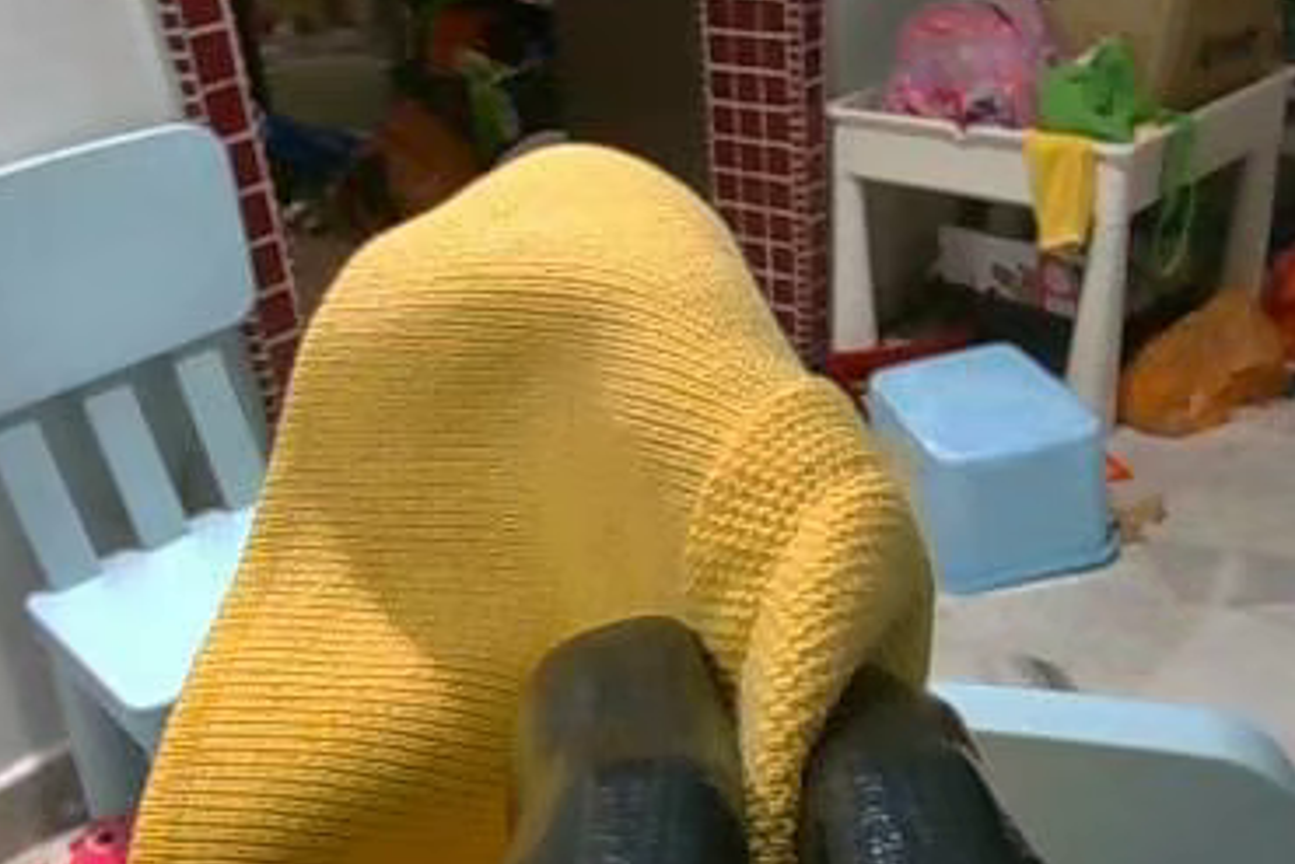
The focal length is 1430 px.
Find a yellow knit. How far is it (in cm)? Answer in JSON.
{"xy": [554, 428], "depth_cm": 10.5}
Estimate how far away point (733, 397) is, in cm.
9.5
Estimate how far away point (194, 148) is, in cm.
117.0
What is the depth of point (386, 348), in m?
0.11
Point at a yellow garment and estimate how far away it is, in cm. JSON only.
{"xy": [1062, 162], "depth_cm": 162.5}
